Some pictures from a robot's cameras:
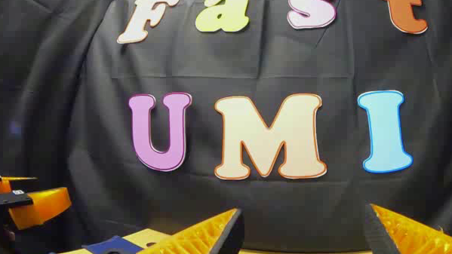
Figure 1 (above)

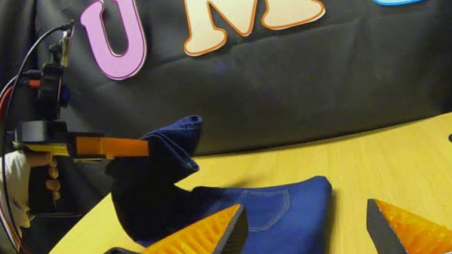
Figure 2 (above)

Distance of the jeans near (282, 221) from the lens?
About 34.2 centimetres

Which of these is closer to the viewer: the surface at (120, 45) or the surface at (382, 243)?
The surface at (382, 243)

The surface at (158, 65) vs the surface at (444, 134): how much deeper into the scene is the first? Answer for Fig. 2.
About 27.7 centimetres

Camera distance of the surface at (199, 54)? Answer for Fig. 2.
About 59.9 centimetres

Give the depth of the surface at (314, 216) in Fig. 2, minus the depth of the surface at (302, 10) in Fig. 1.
-43.0 centimetres

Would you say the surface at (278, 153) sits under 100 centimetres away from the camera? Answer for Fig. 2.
Yes

